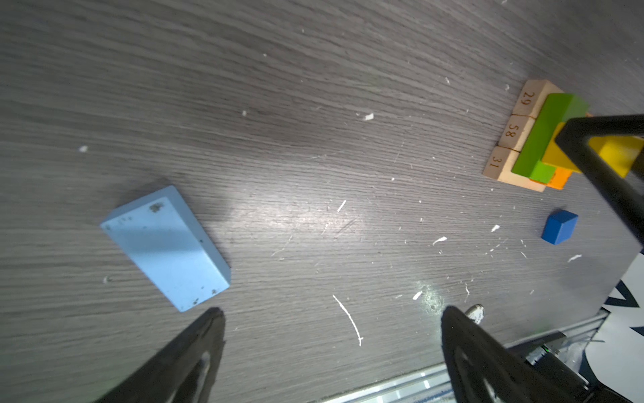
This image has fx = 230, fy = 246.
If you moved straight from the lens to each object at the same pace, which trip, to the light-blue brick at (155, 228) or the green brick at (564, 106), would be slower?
the green brick
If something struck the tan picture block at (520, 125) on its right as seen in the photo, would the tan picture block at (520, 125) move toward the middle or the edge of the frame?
the middle
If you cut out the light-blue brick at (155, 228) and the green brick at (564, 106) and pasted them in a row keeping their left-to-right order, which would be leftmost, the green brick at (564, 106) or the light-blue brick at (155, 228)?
the light-blue brick
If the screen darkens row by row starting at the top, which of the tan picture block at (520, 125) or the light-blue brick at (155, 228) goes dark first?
the tan picture block
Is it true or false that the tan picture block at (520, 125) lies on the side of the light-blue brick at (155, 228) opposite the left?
true
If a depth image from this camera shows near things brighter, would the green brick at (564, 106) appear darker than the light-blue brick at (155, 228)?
yes
